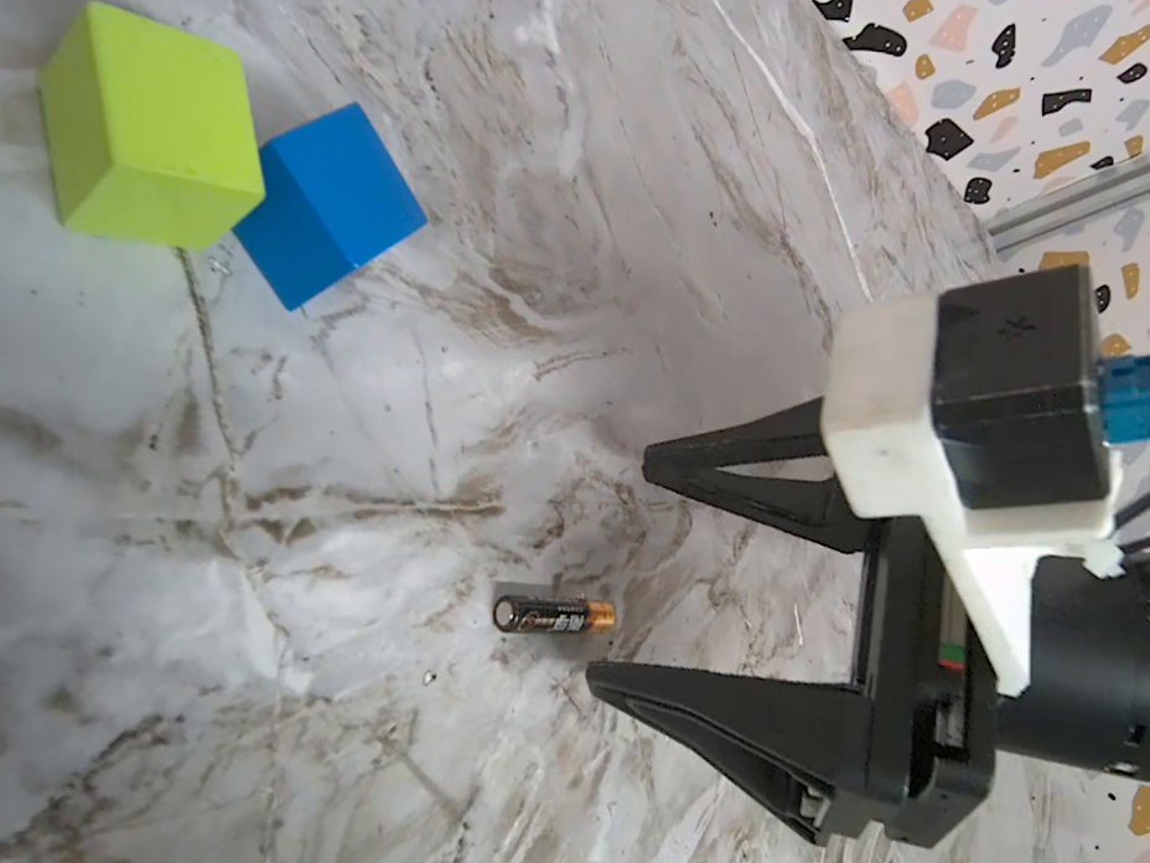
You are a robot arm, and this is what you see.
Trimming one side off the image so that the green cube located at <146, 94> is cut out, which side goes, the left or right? left
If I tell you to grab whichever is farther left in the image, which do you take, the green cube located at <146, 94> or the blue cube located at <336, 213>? the green cube
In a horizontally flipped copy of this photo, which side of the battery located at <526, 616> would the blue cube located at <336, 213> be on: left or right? right
